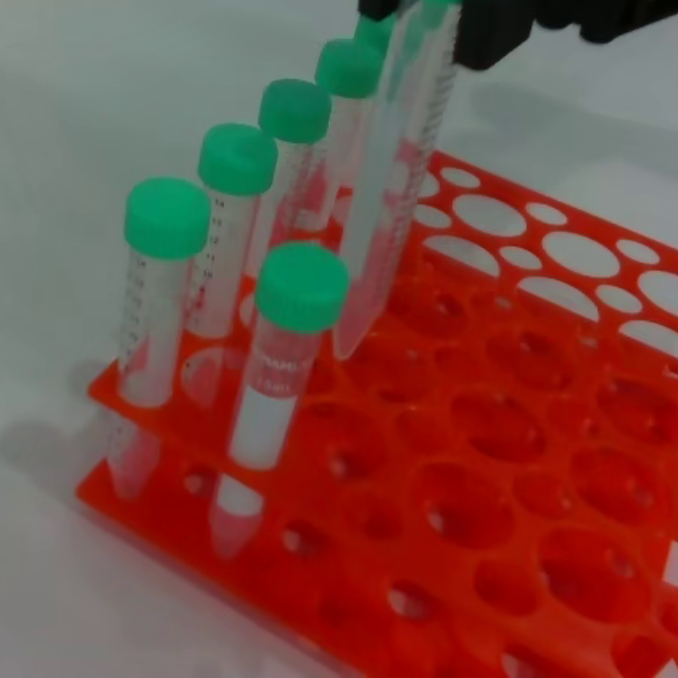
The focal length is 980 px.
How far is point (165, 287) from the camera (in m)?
0.25
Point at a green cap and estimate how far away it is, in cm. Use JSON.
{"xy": [301, 284], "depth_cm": 22.3}
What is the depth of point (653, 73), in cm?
64.7
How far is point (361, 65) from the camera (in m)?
0.31
